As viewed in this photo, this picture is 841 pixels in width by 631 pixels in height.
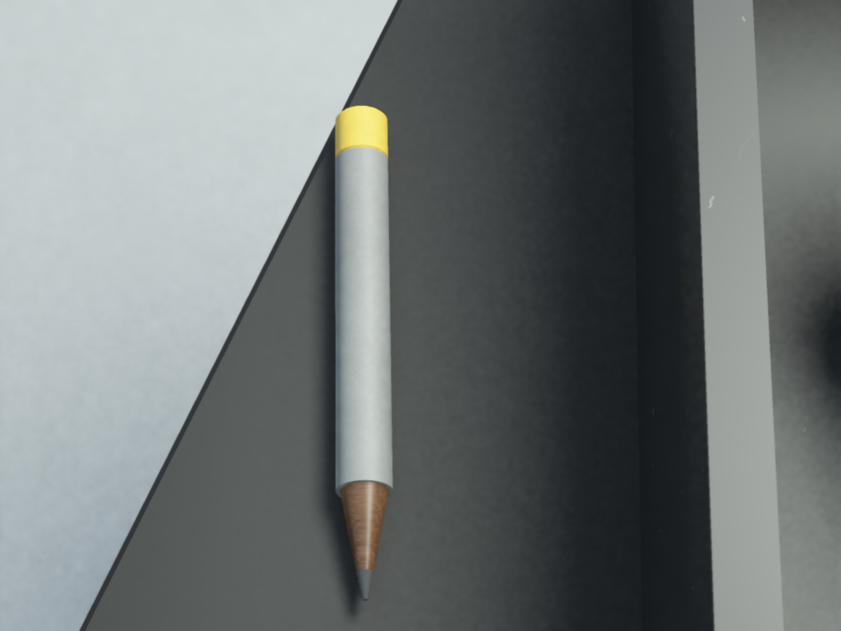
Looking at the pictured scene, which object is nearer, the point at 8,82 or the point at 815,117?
the point at 815,117

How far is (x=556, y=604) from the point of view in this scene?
0.547 m

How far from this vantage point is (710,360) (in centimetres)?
44.6

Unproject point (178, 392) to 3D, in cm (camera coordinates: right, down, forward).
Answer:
(-15.8, 5.0, 137.0)

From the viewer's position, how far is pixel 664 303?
0.522 metres

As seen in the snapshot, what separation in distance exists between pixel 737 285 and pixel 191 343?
957 millimetres

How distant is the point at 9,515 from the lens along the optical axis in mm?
1327

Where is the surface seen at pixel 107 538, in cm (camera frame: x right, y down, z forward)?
(-19.8, 14.1, 132.2)

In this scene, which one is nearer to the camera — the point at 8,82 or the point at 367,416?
the point at 367,416

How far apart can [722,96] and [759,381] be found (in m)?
0.072

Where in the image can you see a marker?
(363, 332)

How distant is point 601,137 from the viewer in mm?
613

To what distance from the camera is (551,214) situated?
1.971 ft

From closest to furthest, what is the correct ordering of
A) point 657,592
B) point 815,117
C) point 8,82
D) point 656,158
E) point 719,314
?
point 719,314 < point 657,592 < point 656,158 < point 815,117 < point 8,82

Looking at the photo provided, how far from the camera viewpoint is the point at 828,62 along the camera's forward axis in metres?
0.624

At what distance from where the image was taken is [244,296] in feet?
4.603

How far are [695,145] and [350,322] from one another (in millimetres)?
129

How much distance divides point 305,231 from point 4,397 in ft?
2.653
